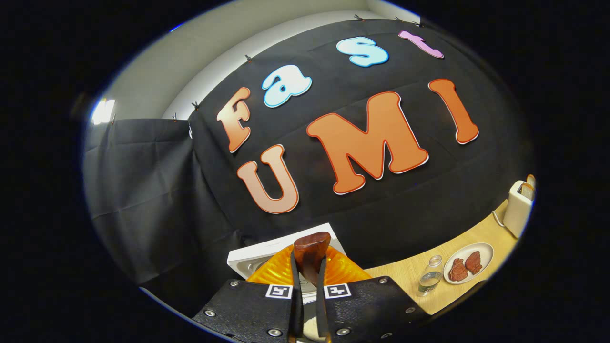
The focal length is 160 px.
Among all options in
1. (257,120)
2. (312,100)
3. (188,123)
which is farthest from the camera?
(188,123)

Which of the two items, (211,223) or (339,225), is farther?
(211,223)

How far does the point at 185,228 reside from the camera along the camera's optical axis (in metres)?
0.545

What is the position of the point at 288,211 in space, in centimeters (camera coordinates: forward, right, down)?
(64.8, -8.6, 18.2)

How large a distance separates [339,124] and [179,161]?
0.925 meters

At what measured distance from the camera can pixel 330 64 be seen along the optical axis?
46.5 cm

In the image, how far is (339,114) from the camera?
0.492m

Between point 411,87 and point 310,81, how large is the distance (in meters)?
0.402

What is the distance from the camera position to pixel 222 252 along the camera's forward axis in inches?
25.37

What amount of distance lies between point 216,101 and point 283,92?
0.499 metres

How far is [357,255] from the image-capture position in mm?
552

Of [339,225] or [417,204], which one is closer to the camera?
[417,204]

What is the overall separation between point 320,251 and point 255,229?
765 millimetres

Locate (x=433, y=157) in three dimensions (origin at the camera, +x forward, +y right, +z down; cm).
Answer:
(40.0, 44.6, -7.0)

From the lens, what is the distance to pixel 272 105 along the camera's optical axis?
584 millimetres

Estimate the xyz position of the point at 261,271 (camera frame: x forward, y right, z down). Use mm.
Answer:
(83, -32, 77)

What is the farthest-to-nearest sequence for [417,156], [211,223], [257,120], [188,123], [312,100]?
[188,123] > [211,223] > [257,120] > [312,100] > [417,156]

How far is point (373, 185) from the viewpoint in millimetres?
492

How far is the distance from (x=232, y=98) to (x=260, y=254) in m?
0.837

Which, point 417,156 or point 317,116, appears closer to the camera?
point 417,156

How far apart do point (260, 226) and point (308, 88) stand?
77.3 cm

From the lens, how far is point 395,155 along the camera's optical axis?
1.477 feet

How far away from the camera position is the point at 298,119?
0.551m
